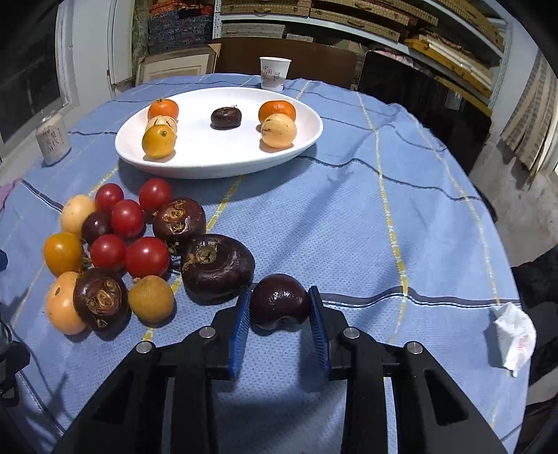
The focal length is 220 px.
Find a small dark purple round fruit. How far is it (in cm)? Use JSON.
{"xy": [278, 298], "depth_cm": 10.9}
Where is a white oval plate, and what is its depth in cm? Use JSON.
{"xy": [206, 152], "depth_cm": 21.3}
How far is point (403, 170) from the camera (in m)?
0.257
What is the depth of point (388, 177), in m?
0.237
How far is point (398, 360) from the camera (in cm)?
6.4
